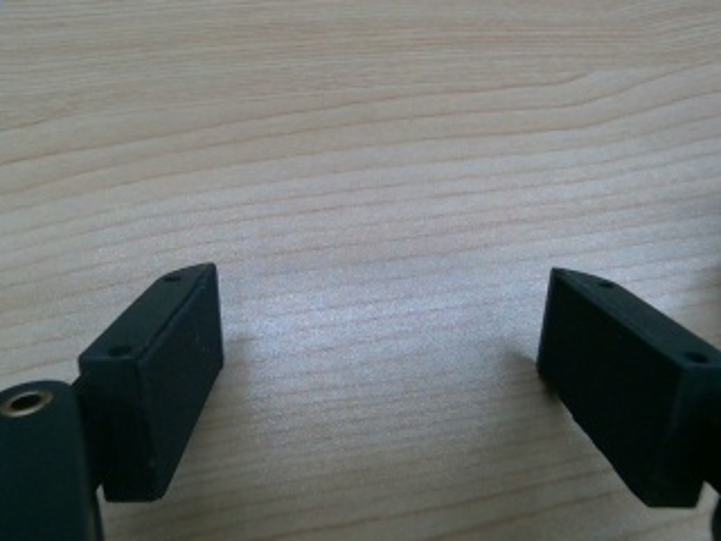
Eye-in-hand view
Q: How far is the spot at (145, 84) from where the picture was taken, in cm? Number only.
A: 15
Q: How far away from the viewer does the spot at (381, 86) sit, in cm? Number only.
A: 15
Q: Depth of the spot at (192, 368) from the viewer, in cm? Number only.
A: 8
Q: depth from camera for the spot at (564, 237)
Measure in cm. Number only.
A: 13
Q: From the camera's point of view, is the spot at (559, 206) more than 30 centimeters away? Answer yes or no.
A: no
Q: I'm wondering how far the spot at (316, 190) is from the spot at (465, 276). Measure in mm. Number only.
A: 45
